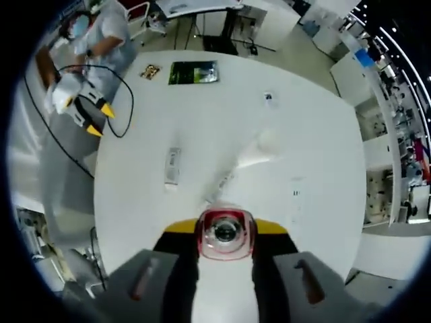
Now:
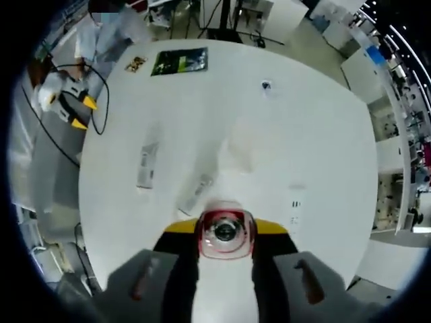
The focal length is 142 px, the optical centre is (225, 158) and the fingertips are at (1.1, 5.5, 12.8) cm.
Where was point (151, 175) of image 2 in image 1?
[178, 174]
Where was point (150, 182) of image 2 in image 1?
[177, 180]
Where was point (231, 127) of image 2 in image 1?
[243, 132]
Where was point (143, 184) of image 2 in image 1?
[173, 181]
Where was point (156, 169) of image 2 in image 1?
[181, 169]
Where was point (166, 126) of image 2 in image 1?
[187, 132]
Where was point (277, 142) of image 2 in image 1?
[279, 144]
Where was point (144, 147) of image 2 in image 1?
[171, 148]
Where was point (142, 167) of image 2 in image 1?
[171, 166]
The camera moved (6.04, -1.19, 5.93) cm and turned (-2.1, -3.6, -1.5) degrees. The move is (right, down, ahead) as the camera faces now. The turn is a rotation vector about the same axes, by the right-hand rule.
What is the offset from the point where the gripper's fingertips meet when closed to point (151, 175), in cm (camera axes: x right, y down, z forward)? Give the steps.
Match in image 1: (178, 174)
Lens distortion: too large to triangulate
Estimated depth ≈ 25.5 cm
Right of the camera ≈ -14.8 cm
Down from the camera ≈ 3.5 cm
From the fingertips = (right, down, depth) − fingertips = (-14.8, 3.5, 25.5) − (1.1, 5.5, 12.8) = (-15.9, -2.0, 12.7) cm
Between the fingers? no
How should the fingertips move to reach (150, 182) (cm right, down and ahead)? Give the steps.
Match in image 1: (177, 180)
Lens distortion: too large to triangulate
Estimated depth ≈ 25.2 cm
Right of the camera ≈ -14.9 cm
Down from the camera ≈ 4.8 cm
From the fingertips = (right, down, depth) − fingertips = (-14.9, 4.8, 25.2) − (1.1, 5.5, 12.8) = (-16.0, -0.7, 12.4) cm
Between the fingers? no
